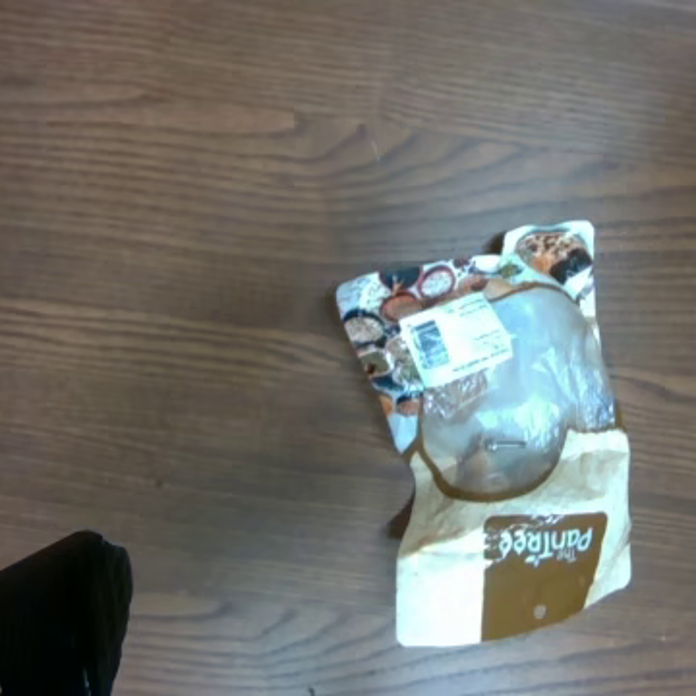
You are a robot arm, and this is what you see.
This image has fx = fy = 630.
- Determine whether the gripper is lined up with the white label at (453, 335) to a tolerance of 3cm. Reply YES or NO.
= NO
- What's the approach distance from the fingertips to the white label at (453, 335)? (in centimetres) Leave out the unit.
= 21.7
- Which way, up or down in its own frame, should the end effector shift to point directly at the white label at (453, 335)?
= down
